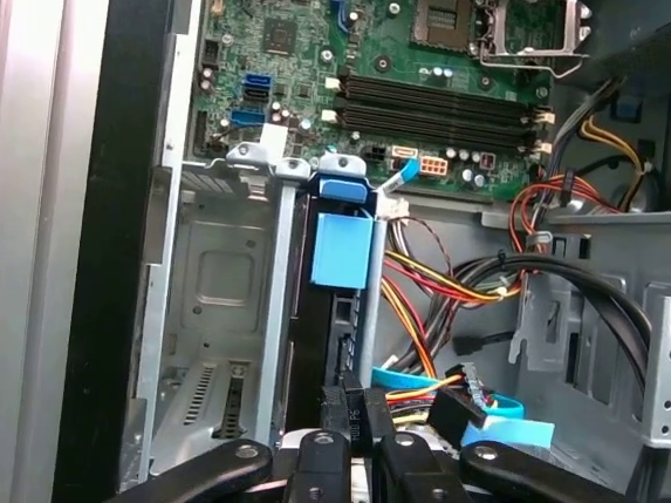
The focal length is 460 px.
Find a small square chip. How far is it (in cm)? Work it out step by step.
Location: (280, 33)
Endpoints: (278, 53), (281, 20)
Span in pixels = √((281 − 278)² + (53 − 20)²) = 33 px
Actual span ≈ 2.2 cm
Depth = focal length × actual span / span in pixels = 460 × 2.2 / 33 = 30.7 cm
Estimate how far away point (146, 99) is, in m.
0.145
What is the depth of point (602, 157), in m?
0.345
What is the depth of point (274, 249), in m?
0.173
